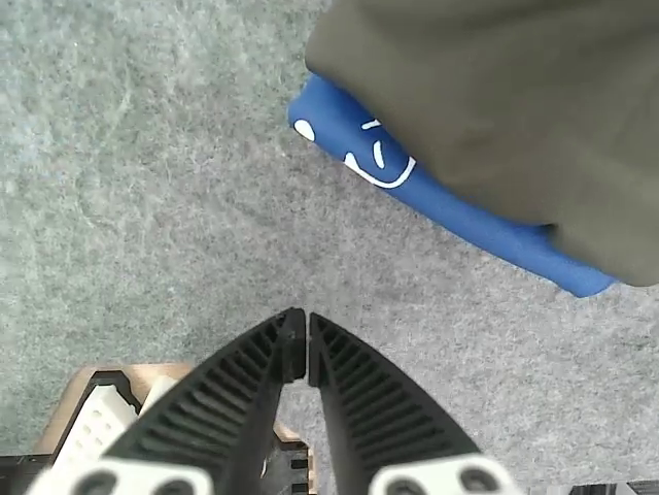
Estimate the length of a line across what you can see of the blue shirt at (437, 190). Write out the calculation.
True span ≈ 14.3 cm
Edge pixels: (298, 97), (592, 294)
Apparent span = √((592 − 298)² + (294 − 97)²) = 354 px
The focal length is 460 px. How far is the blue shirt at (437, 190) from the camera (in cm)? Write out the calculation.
Depth = focal length × true span ÷ apparent span = 460 × 14.3 ÷ 354 = 18.6 cm
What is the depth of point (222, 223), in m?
0.229
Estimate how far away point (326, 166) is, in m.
0.226
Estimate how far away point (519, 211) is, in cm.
15.8
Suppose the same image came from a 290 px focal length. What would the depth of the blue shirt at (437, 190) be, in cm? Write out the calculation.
Depth = focal length × true span ÷ apparent span = 290 × 14.3 ÷ 354 = 11.7 cm
